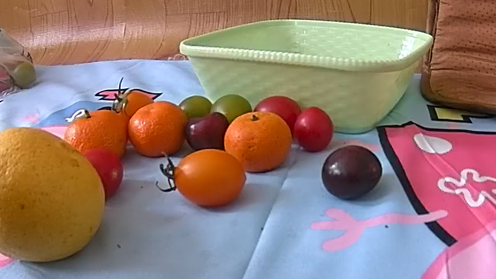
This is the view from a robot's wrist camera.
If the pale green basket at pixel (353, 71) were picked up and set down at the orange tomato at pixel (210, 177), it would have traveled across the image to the left.
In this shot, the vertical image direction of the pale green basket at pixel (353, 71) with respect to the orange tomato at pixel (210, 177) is up.
